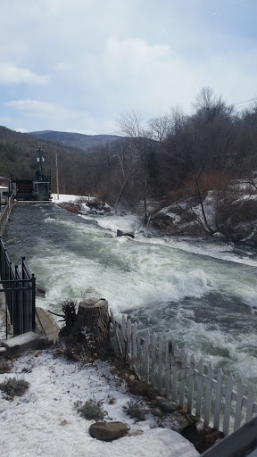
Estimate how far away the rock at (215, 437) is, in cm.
357.8
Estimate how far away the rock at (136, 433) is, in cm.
342.3
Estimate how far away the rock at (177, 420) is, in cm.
371.7
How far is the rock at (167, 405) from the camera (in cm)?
398.8
